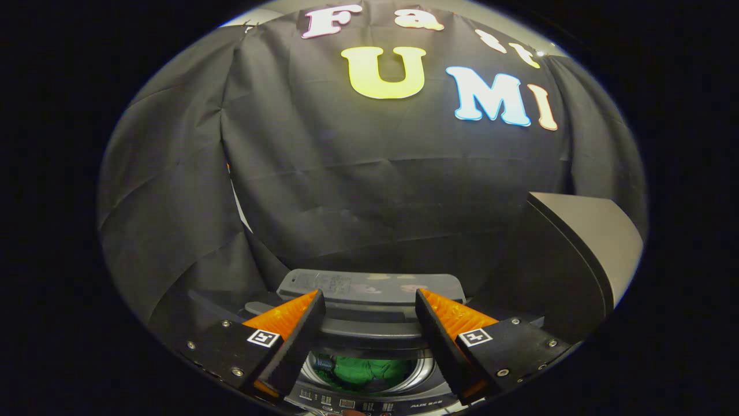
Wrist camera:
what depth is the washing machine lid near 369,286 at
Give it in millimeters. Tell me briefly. Roughly 353 mm from the viewpoint.
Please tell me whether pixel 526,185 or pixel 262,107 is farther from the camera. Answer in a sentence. Pixel 526,185 is farther.
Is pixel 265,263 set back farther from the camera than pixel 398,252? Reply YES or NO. NO
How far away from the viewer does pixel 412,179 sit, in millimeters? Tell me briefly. Roughly 707 mm.
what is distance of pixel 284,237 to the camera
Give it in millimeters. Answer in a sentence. It's 707 mm away.
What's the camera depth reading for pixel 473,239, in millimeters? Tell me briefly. Looks like 828 mm.
